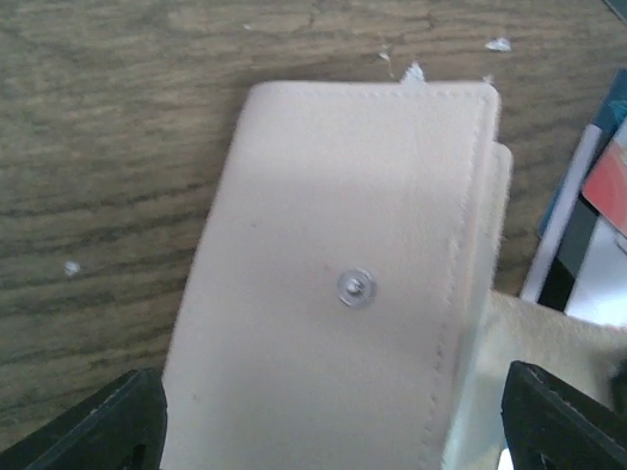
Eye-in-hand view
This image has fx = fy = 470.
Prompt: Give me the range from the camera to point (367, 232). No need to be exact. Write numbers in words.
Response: Eleven centimetres.

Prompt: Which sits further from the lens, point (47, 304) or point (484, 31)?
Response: Point (484, 31).

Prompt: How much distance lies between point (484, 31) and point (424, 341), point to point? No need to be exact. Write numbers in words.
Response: Thirteen centimetres.

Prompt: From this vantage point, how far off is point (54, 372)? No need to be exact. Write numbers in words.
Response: Thirteen centimetres.

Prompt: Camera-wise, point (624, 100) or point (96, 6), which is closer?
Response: Point (96, 6).

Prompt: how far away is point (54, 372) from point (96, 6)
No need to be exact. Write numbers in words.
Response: Eleven centimetres.

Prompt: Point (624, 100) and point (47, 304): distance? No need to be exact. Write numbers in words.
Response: Twenty-two centimetres.

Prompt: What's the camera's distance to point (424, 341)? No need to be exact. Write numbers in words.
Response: Ten centimetres.

